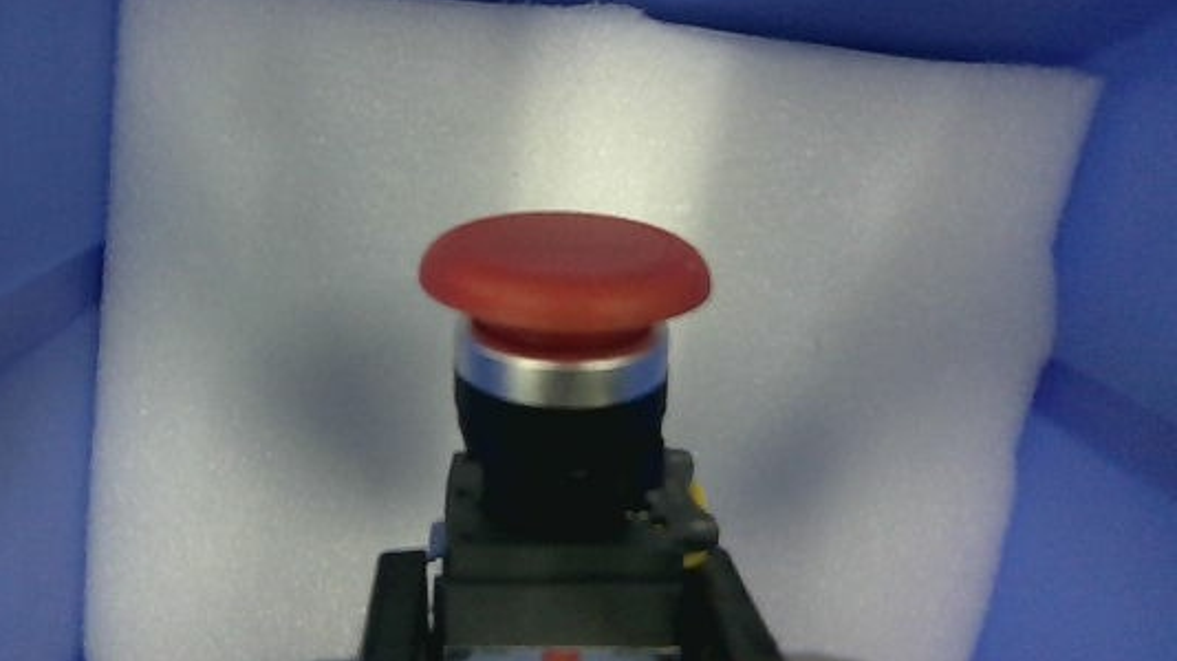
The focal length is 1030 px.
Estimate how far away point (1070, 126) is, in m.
0.183
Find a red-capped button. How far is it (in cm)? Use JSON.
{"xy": [552, 283], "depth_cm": 13.4}
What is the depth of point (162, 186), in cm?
18.4
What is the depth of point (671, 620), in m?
0.141
